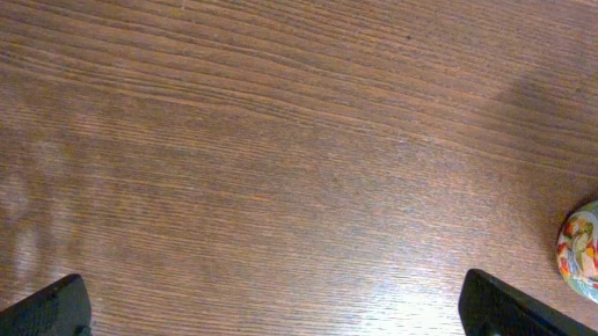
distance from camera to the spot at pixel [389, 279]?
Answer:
approx. 22.9 cm
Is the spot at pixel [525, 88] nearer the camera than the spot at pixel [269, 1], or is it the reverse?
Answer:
the spot at pixel [269, 1]
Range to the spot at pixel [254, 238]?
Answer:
approx. 20.7 cm
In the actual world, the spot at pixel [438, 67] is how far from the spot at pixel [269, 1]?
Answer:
approx. 10.3 cm
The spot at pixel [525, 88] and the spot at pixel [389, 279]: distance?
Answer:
approx. 14.2 cm
